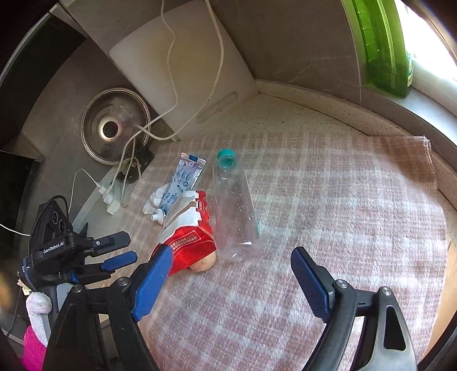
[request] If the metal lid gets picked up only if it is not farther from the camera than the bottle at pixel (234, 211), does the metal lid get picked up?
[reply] No.
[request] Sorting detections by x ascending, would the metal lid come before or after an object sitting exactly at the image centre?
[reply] Before.
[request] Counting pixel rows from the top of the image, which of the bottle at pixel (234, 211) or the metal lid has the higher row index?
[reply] The bottle.
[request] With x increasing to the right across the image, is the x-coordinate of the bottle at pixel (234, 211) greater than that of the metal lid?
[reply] Yes.
